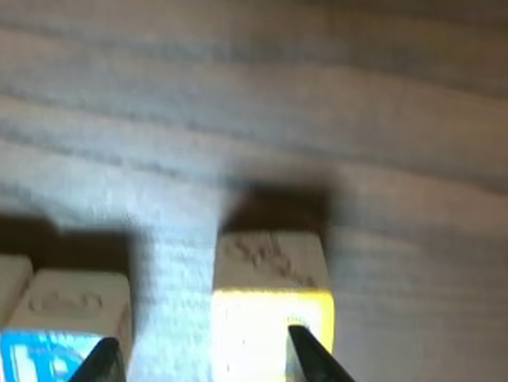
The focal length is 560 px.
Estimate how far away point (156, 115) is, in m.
0.151
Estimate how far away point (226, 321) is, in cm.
13.7
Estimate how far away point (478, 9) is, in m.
0.133
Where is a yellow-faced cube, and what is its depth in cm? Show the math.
Pixel: (272, 295)
Edge pixels: (212, 310), (334, 310)
Size in pixels = 334 - 212 = 122 px
True size ≈ 3.0 cm
Depth = focal length * true size / size in pixels = 560 * 3.0 / 122 = 13.8 cm
